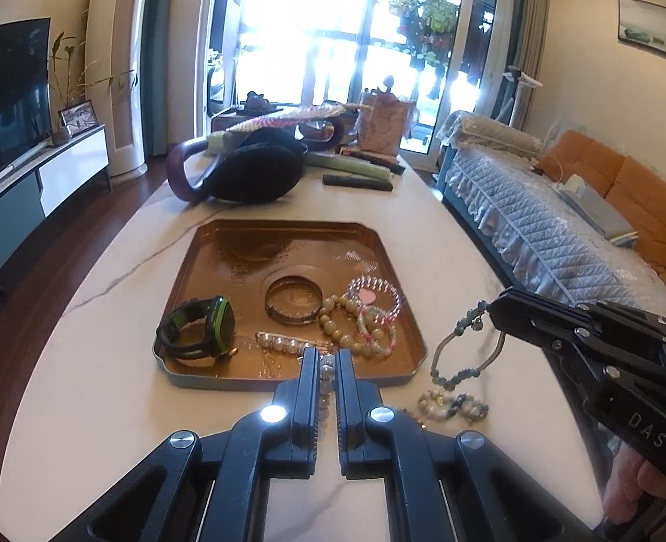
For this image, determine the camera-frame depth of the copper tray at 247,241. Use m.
0.39
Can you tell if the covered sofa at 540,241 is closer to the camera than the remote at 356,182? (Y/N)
N
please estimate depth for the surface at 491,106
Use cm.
184
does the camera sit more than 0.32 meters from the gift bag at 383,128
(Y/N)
Y
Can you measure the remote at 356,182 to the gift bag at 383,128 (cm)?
33
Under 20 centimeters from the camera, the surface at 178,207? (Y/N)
N
